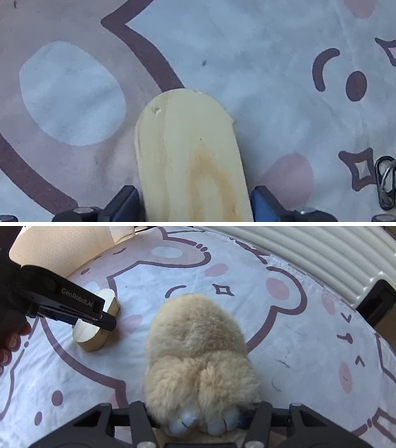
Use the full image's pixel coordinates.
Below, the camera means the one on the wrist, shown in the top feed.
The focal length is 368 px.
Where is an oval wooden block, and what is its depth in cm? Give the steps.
Position in the image: (196, 193)
Opposite edges: (143, 202), (246, 184)
Size in the image = sqrt((246 - 143)^2 + (202 - 184)^2) = 105 px
Physical size: about 4.3 cm
Depth = focal length * physical size / size in the image = 368 * 4.3 / 105 = 15.1 cm
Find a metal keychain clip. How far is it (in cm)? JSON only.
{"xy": [391, 181], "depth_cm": 19.3}
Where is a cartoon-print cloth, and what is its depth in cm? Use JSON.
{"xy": [234, 26], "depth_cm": 21.6}
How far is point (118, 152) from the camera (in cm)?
17.3
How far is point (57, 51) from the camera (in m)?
0.189
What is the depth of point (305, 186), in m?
0.182
